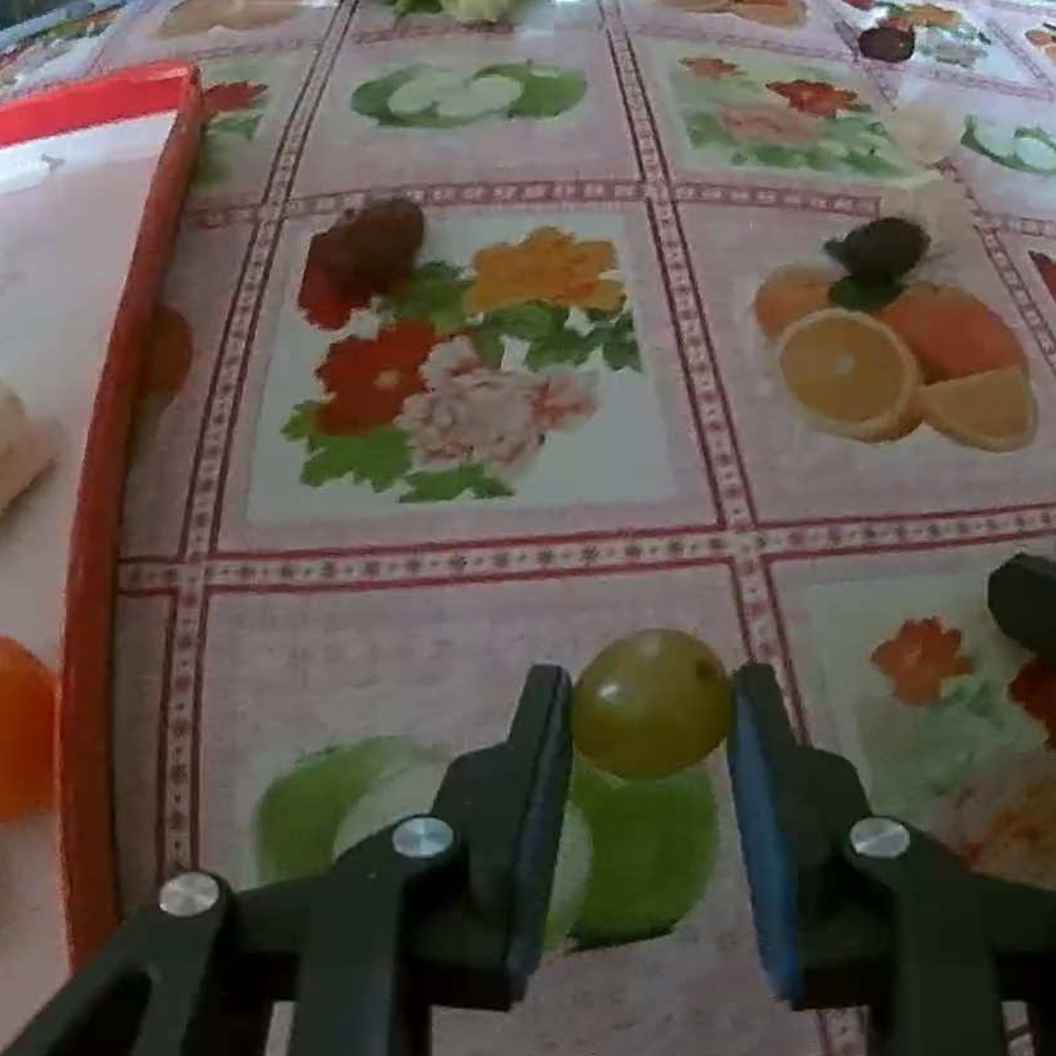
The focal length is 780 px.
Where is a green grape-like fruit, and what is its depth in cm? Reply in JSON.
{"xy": [651, 703], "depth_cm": 10.9}
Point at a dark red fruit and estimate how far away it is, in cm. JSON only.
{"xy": [365, 238], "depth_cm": 18.8}
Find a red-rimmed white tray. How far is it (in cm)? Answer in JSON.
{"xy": [127, 323], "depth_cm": 14.9}
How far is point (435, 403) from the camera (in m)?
0.181
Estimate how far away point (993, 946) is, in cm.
6.5
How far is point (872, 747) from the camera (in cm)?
15.1
